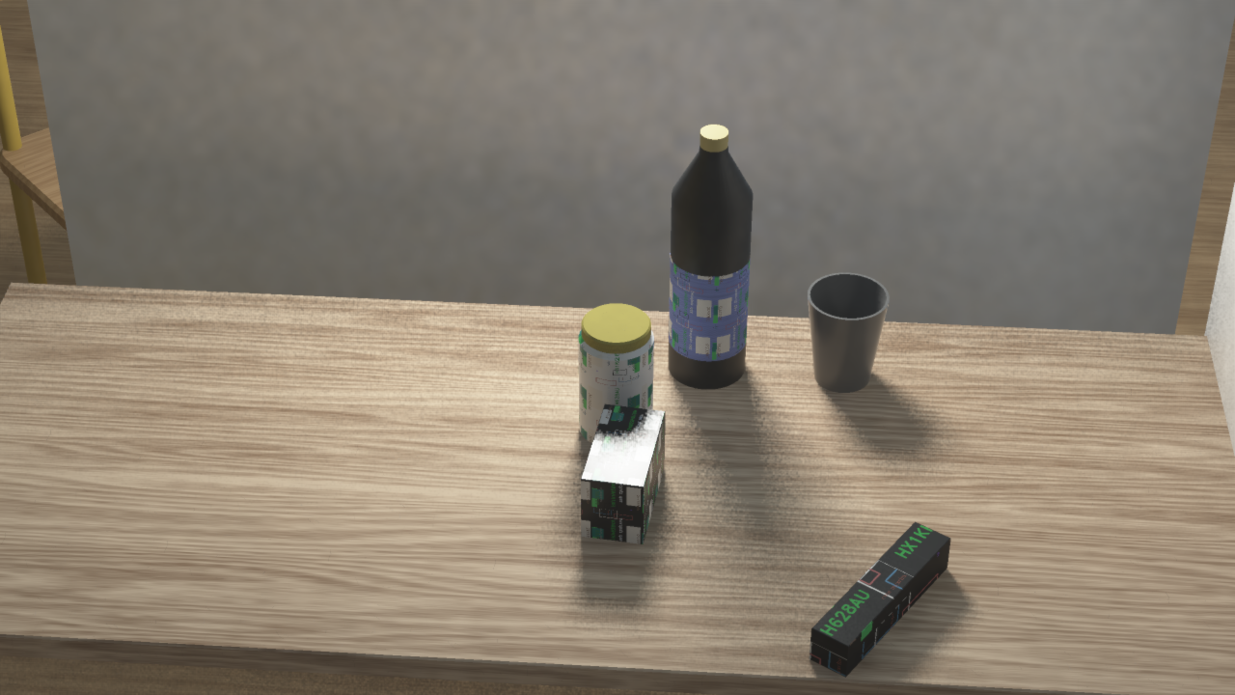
- Taking depth into account, what's the distance between the jar seen at <614, 362> and the bottle seen at <709, 267>, in m? Digits only.
= 0.16
- How far is the surface at <124, 104> from the cup seen at <845, 329>, in m? Digits only.
= 0.98
- What depth would a depth sensor at the camera report for the bottle seen at <709, 267>, in m? Digits only.
= 2.43
- What depth would a depth sensor at the camera report for the box seen at <879, 599>, in m? Digits only.
= 2.20
